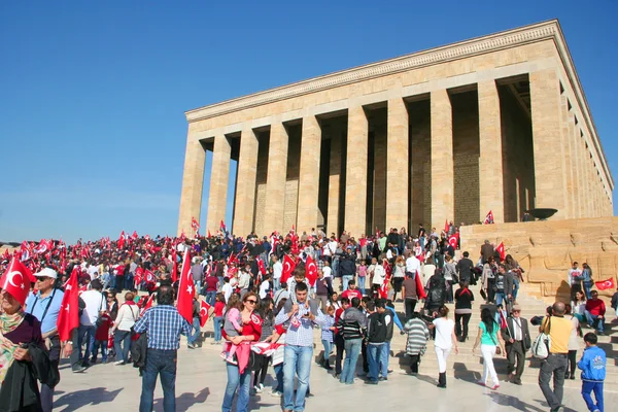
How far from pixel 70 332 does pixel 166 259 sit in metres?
13.9

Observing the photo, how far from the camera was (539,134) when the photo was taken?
21688 mm

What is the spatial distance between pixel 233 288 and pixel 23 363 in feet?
31.7

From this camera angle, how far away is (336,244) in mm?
18250

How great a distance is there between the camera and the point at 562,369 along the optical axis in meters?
6.76

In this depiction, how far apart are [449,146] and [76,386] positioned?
2031 centimetres

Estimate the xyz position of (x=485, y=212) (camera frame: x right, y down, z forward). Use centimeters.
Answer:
(807, 31, 2248)

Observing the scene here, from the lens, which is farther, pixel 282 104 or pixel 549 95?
pixel 282 104

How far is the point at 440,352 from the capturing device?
8172 millimetres

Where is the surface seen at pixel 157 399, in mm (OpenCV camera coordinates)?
(-2090, 2656, 6766)

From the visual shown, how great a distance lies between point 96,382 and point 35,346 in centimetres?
411

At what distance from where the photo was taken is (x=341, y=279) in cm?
1619

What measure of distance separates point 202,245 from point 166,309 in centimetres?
1929

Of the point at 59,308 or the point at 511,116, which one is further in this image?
the point at 511,116

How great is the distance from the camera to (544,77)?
72.0 ft

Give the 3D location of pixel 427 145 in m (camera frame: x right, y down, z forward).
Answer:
(6.95, -3.52, 28.75)

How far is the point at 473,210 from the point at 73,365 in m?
21.9

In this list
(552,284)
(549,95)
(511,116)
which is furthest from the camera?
(511,116)

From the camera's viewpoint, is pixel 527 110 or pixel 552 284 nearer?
pixel 552 284

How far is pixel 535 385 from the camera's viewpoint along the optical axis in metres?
8.44

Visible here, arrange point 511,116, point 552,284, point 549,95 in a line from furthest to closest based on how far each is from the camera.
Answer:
point 511,116, point 549,95, point 552,284

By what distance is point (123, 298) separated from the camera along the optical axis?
732 inches

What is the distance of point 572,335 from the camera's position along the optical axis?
837 cm
